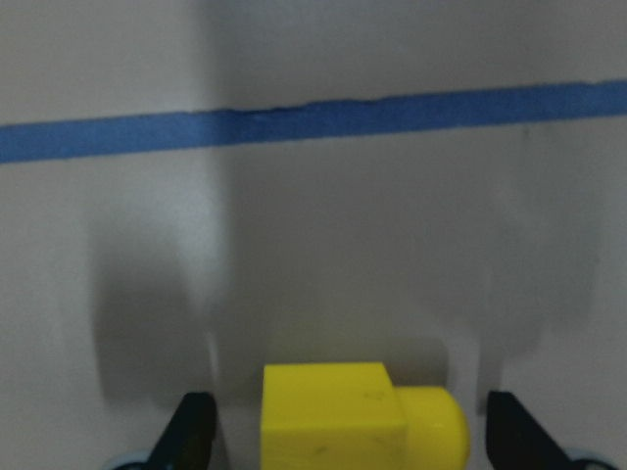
Q1. From the viewpoint of this shot, is the spot at pixel (x=391, y=288) under 0.2 m away?
A1. Yes

Q2. how far is the spot at pixel (x=147, y=448) from the spot at pixel (x=391, y=288) in real life
A2. The distance is about 0.095 m.

Q3. In this picture, how far from the camera is the spot at pixel (x=554, y=153)?
A3. 0.135 m or so.

Q4. Estimate how far from the lens the spot at pixel (x=552, y=233) is.
A4. It's roughly 0.141 m from the lens.

Q5. Say whether the spot at pixel (x=424, y=153) is located less than 0.06 m from the camera that shot this.
A5. No

Q6. In this photo, does the spot at pixel (x=45, y=60) lie less than 0.09 m from the point the shot was taken from?
A6. No

